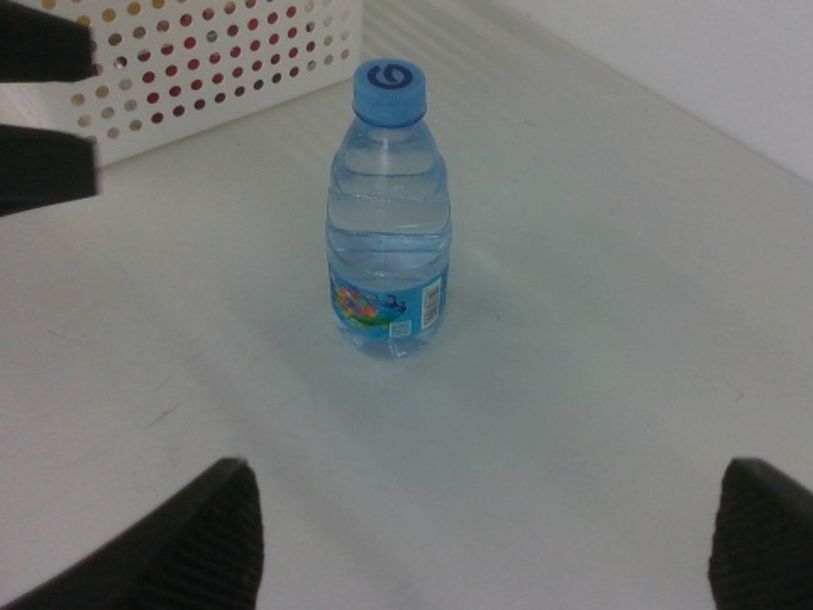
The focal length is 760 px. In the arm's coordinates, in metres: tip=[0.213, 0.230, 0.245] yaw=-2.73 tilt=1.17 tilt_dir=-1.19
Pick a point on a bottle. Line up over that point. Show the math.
Bottle: at (390, 219)
Going straight down, the gripper lands: below the image
Gap right in the image ≈ -0.027 m
Gap up in the image ≈ 0.219 m
Image right, in the arm's axes = (cos(yaw), sin(yaw)) = (cos(-2.73), sin(-2.73)) = (-0.916, -0.400)
Image up, in the arm's axes = (-sin(yaw), cos(yaw)) = (0.400, -0.916)
Move = gap right × image right + gap up × image up = -0.027 × (-0.916, -0.400) + 0.219 × (0.400, -0.916) = (0.112, -0.190) m
New position = tip + move = (0.213, 0.230) + (0.112, -0.190) = (0.325, 0.040) m
Distance to move = √(0.112² + (-0.190)²) = 0.221 m
Lined up before the move (within 0.02 m)? 0.221 ≥ 0.02, so no
